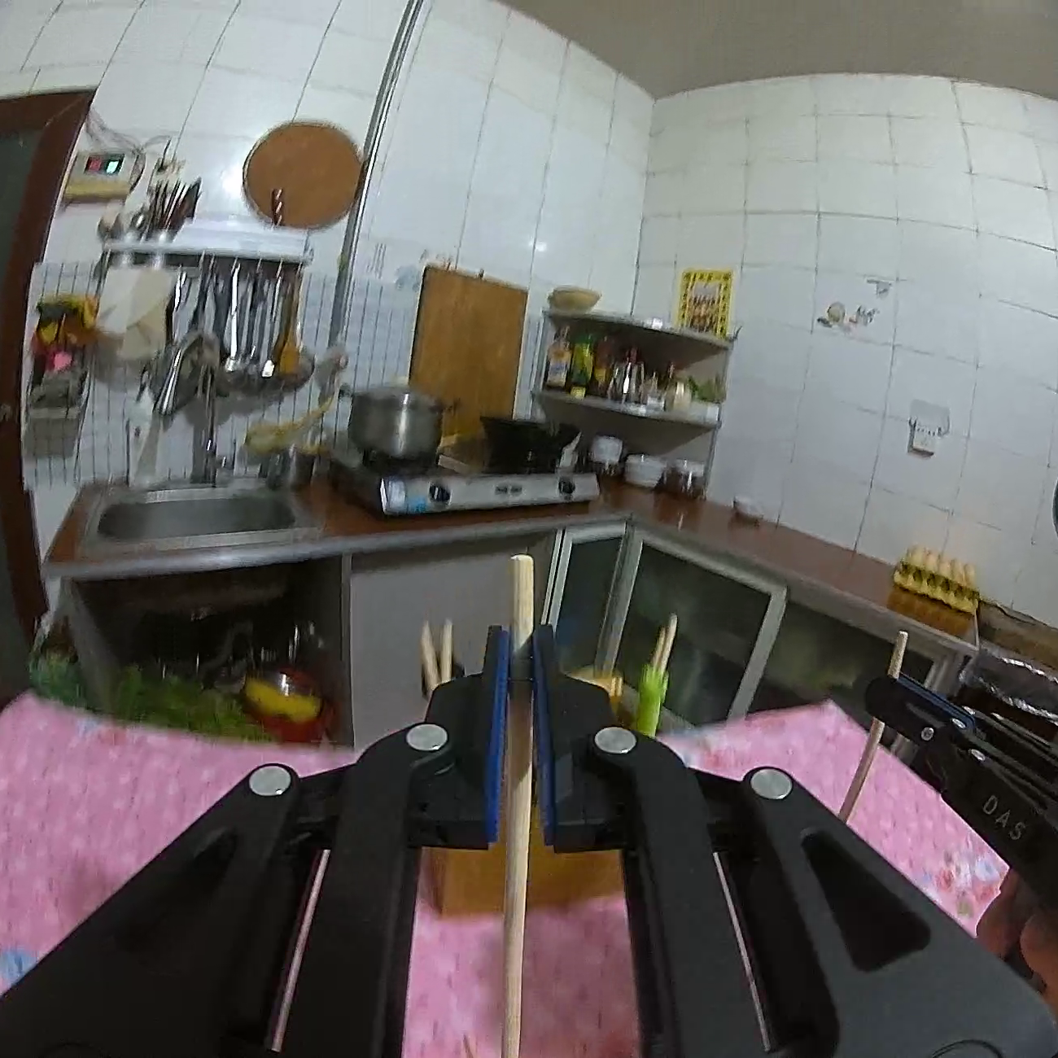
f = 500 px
Would a 0.42 metres gap between the fingers be too small for the pot at (395, 420)?
No

Toward the pot at (395, 420), how far does the gas stove at (458, 483) need to go in each camera direction: left/right, up/down, forward/back?
0.158 metres to the left, then 0.154 metres up, then 0.001 metres forward

